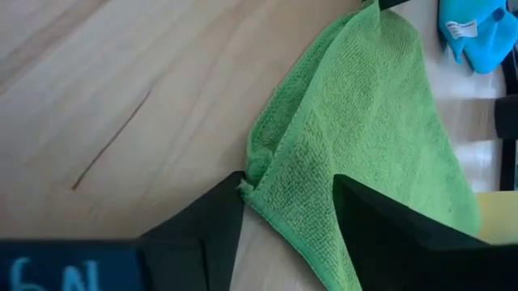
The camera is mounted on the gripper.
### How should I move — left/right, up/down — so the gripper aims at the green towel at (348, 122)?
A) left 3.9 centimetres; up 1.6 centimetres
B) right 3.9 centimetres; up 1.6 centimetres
B

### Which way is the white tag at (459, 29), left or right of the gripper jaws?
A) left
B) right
B

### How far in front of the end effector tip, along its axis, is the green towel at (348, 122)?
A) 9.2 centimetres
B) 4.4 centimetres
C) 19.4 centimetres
B

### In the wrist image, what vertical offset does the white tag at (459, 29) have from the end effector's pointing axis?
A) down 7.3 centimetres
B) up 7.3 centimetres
B

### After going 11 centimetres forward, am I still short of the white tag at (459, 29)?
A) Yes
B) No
A

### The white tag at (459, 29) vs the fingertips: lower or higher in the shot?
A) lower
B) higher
B

